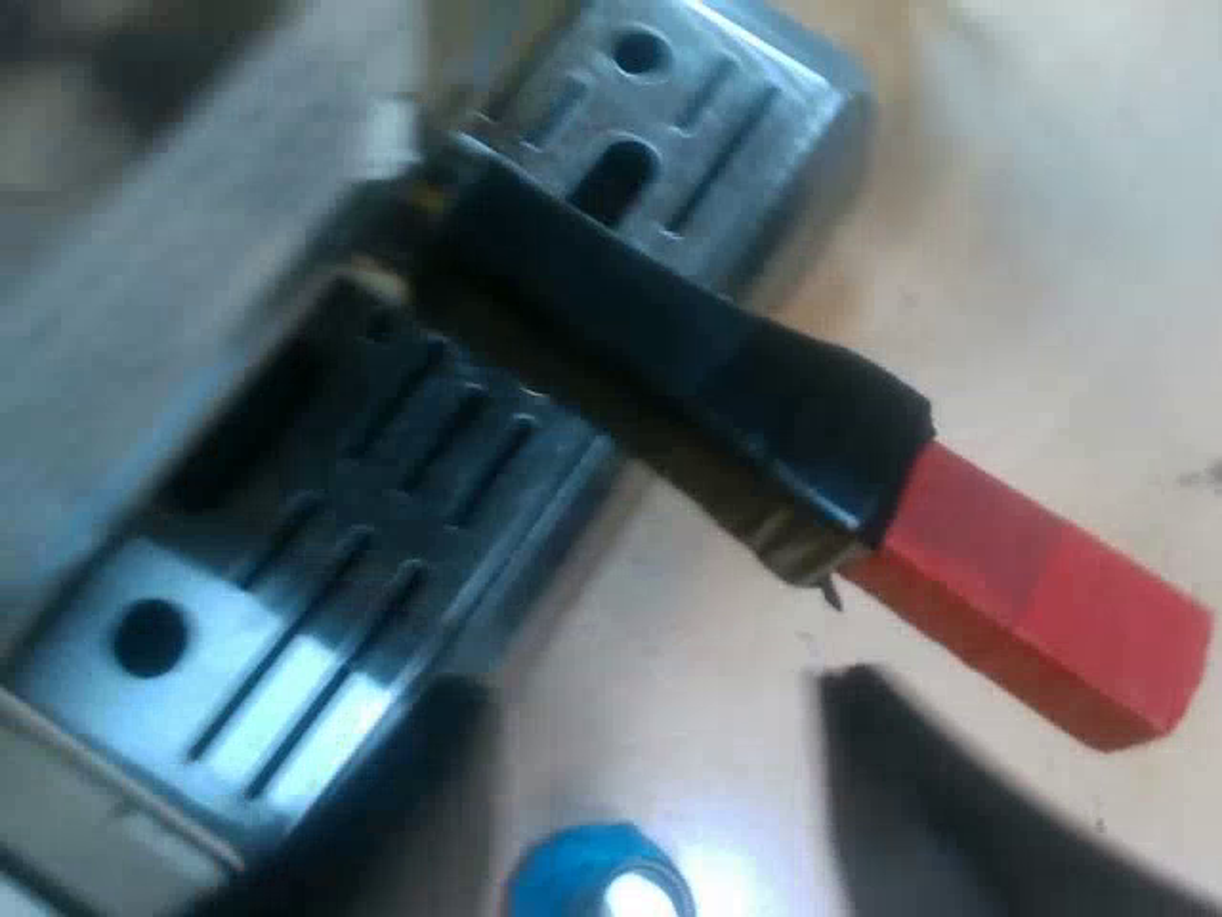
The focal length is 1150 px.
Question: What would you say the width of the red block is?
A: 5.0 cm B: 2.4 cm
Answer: B

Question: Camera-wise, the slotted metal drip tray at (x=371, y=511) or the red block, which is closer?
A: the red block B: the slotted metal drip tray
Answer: A

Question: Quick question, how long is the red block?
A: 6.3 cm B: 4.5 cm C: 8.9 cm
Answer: B

